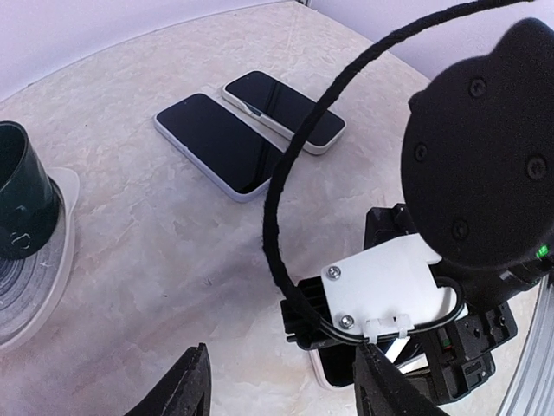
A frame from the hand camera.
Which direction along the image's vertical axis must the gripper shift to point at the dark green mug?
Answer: Up
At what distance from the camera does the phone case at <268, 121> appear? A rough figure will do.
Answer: Approximately 34 cm
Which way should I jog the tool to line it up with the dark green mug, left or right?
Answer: Left
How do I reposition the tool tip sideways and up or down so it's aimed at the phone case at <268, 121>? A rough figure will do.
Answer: 1 cm to the left / 3 cm up
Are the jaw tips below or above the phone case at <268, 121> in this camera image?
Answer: Below
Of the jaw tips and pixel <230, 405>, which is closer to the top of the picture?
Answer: The jaw tips
